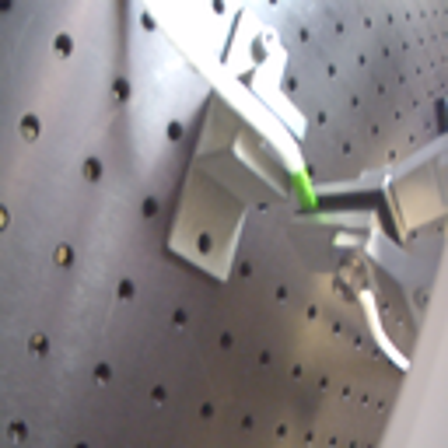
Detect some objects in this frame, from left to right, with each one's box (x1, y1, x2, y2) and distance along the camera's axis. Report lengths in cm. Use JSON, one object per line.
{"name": "silver metal bracket", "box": [168, 10, 308, 280], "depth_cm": 13.3}
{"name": "silver metal block", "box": [168, 94, 290, 280], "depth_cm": 13.4}

